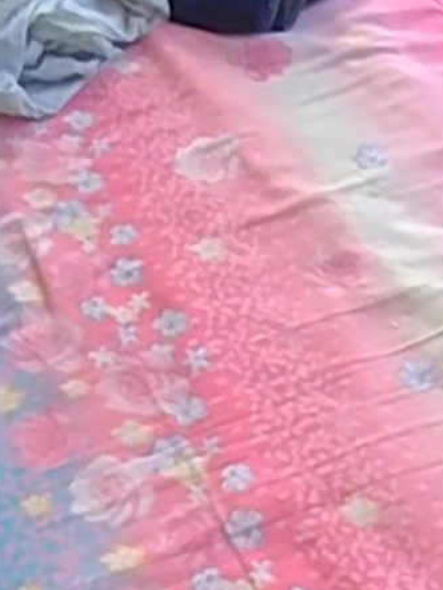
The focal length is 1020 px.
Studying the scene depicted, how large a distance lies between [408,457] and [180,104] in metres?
0.531

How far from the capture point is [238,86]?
3.919ft

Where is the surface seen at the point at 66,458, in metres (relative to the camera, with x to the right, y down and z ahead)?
(-0.135, 0.144, 0.901)

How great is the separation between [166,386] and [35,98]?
0.436 m

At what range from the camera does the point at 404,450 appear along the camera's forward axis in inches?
33.12

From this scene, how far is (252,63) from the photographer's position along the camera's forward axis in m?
1.208

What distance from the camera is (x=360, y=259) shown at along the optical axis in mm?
994

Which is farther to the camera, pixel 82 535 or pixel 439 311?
pixel 439 311

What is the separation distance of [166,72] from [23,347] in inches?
15.95

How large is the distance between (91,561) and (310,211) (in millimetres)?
423

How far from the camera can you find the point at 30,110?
1.206 m

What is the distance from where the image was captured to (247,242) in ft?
3.401

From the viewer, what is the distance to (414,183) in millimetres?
1049

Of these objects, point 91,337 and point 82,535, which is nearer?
point 82,535

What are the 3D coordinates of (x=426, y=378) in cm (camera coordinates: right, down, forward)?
(18.2, 7.3, 89.2)

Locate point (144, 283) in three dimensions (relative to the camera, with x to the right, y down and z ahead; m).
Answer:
(-0.073, -0.009, 1.021)

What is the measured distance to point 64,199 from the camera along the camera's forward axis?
3.646ft

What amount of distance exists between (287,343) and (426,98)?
1.193 ft

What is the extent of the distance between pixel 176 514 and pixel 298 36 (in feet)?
2.060

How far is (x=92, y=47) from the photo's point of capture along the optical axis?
48.88 inches
